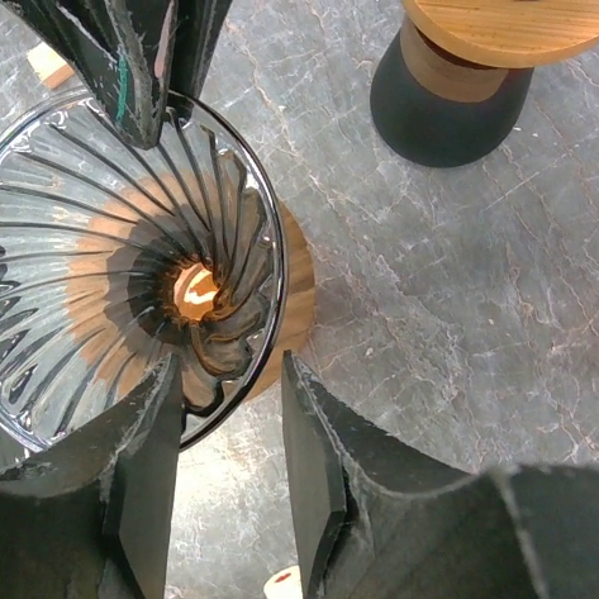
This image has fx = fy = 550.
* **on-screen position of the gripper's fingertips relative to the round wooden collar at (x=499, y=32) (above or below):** below
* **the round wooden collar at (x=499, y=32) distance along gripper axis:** 12.4 cm
